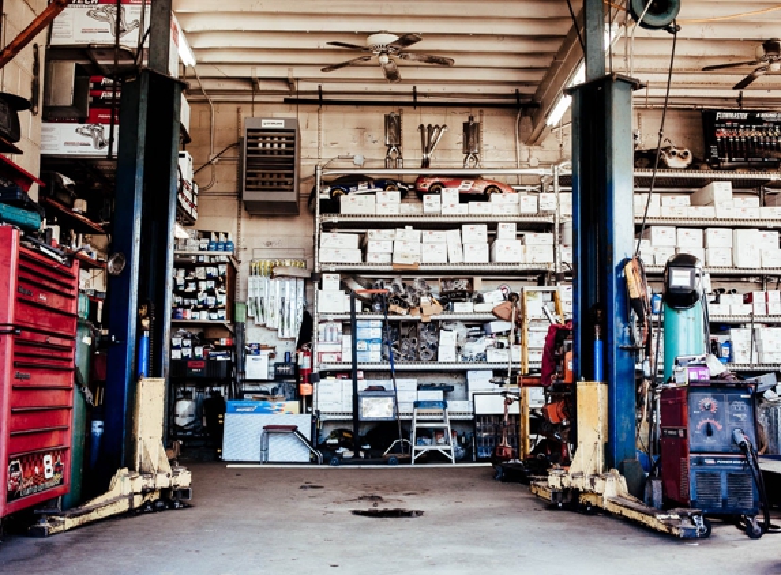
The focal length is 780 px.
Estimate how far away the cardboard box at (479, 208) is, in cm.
928.9
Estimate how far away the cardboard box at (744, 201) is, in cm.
943.8
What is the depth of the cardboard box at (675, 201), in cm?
939.8
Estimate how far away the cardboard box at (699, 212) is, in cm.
939.8
